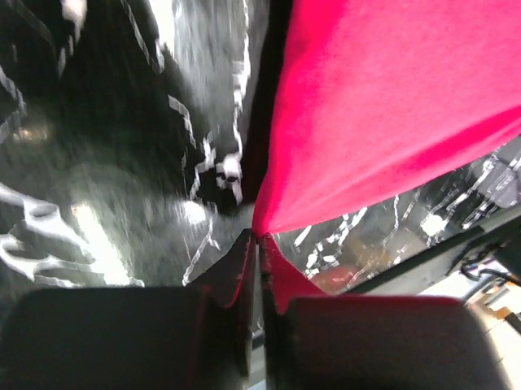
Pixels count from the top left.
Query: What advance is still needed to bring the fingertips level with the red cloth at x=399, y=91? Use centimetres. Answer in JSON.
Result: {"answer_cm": 3.8}
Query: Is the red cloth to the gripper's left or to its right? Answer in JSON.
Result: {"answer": "right"}
